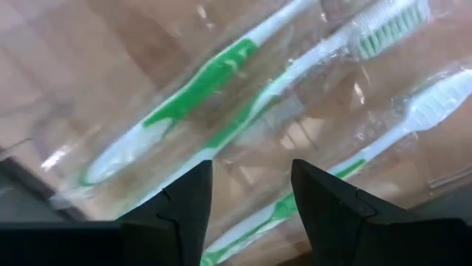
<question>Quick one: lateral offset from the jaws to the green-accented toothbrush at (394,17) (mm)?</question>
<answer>right 56 mm</answer>
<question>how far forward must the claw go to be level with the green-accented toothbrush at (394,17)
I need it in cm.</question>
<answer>1.3 cm</answer>
